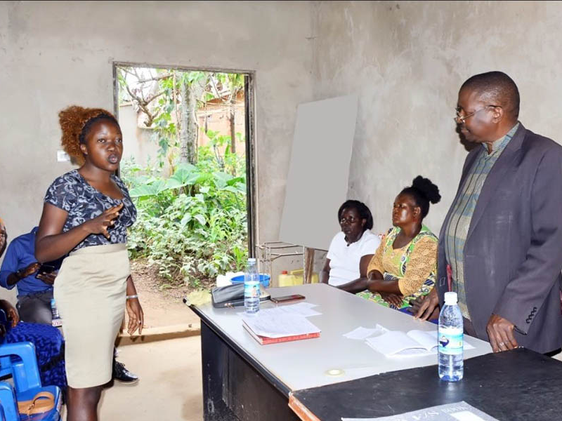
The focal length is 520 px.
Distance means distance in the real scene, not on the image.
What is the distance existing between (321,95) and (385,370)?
3.98 metres

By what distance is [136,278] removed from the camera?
647cm

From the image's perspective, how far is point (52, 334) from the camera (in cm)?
281

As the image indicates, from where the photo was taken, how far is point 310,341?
1.84 metres

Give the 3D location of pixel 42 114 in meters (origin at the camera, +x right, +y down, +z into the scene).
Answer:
(-1.98, -0.79, 4.29)

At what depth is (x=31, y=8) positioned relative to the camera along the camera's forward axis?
421 centimetres

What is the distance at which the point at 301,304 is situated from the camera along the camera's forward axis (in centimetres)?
238

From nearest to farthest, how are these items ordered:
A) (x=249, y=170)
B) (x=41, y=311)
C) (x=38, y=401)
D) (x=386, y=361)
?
(x=386, y=361) → (x=38, y=401) → (x=41, y=311) → (x=249, y=170)

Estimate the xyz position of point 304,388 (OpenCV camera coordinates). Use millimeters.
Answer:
(64, 484, 1404)

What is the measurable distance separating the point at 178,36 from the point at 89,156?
9.81 ft

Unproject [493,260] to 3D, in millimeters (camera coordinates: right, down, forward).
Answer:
(793, 187, 1923)

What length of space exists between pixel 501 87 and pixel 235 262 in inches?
188

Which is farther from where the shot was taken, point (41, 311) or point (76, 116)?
point (41, 311)

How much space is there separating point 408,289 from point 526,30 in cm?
160

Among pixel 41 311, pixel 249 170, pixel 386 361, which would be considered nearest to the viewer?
pixel 386 361

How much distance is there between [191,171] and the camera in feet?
20.5

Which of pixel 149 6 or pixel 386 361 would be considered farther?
pixel 149 6

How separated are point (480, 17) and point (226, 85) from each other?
3561mm

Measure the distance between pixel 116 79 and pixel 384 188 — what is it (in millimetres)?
2509

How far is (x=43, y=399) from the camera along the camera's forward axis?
215 centimetres

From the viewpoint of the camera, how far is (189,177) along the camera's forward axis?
622 cm

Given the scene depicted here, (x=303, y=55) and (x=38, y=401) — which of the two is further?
(x=303, y=55)

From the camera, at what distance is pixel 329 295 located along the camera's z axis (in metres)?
2.59
